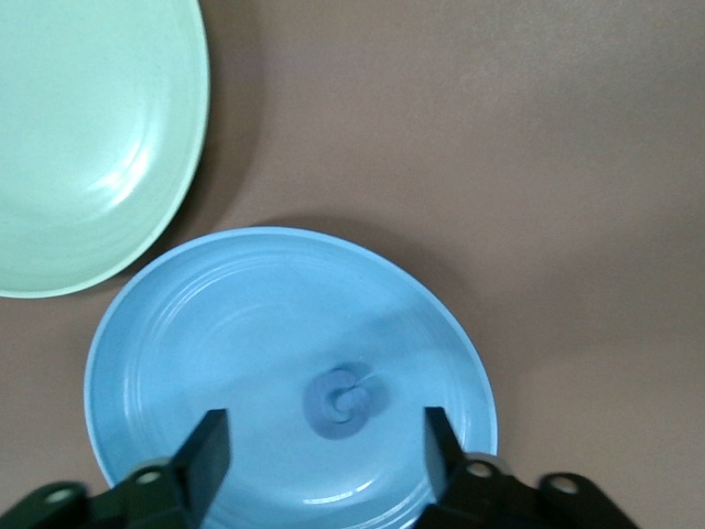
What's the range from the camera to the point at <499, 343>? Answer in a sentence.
The distance from the camera to the point at <499, 343> is 21.0 cm.
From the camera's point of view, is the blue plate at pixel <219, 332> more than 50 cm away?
No
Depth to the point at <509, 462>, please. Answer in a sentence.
From the lens, the point at <509, 462> is about 22.3 cm away.
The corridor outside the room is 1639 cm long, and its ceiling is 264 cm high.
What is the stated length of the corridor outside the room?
1639 cm.
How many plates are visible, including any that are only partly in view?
Two plates.
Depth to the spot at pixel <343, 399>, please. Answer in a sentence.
The z-distance from the camera to the spot at pixel <343, 399> is 21.9 cm.
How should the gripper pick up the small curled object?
Pinch it gently by its sides.
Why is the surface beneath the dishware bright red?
The surface is not bright red; it is a brownish-grey colour.
